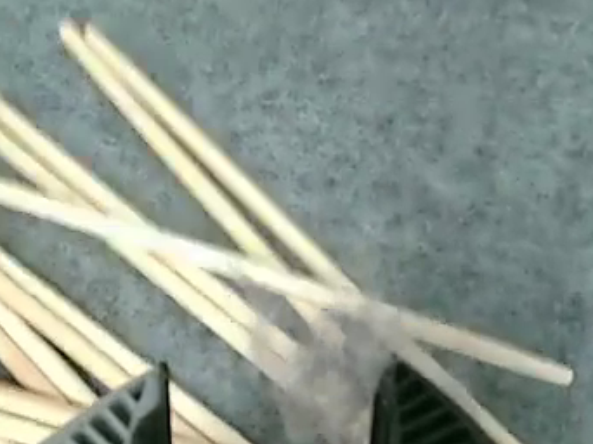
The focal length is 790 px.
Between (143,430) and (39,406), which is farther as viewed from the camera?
(39,406)

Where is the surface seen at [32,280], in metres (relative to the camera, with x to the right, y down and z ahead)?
(-0.069, 0.015, 0.200)

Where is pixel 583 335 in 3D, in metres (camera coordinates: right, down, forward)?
(0.075, 0.030, 0.210)

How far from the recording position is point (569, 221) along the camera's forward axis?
0.224 m

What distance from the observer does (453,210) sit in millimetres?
224

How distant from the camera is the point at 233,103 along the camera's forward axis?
234mm

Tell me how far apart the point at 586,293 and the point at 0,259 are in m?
0.156

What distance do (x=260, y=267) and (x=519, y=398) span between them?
0.073m

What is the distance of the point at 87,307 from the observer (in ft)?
0.664

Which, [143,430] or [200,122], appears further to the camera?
[200,122]

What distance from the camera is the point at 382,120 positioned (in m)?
0.236

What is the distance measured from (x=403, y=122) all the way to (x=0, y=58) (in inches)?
4.79

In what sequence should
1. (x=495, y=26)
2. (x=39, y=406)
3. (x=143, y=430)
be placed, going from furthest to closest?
(x=495, y=26), (x=39, y=406), (x=143, y=430)

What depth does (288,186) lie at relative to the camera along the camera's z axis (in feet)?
0.737

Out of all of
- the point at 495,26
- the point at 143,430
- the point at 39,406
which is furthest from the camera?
the point at 495,26

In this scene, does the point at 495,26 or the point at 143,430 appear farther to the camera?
the point at 495,26

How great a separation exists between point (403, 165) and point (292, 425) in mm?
83

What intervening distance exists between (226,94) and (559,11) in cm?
10.7

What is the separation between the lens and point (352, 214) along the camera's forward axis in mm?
222

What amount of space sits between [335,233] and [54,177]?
80mm

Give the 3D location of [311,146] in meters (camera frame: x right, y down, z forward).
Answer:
(0.004, -0.022, 0.231)

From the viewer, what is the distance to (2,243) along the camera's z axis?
0.208 meters

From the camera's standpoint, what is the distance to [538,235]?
222 mm
